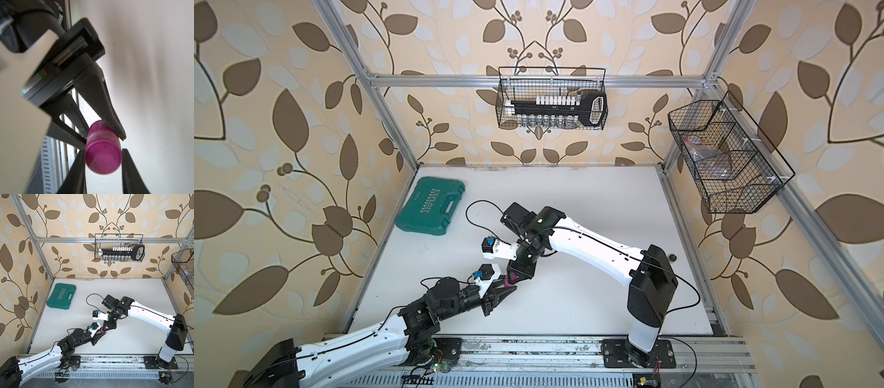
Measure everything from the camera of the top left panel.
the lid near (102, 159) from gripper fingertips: 0.3 cm.
